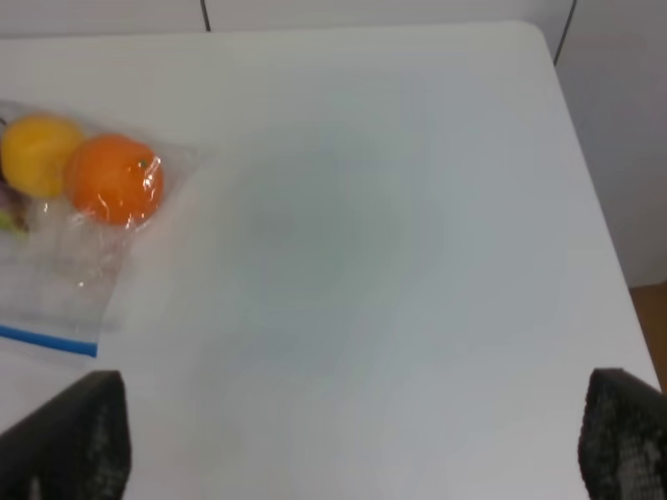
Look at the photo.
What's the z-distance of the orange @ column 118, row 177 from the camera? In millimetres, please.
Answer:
502 millimetres, roughly.
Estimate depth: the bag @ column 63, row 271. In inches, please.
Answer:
Roughly 20.4 inches from the viewpoint.
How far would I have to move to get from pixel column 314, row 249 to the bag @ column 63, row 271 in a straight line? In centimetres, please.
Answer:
About 20.6 centimetres apart.
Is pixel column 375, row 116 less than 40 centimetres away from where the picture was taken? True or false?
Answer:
false
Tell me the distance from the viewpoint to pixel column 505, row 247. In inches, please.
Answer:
Roughly 20.9 inches from the viewpoint.
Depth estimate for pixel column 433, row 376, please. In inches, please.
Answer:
Depth: 18.4 inches.
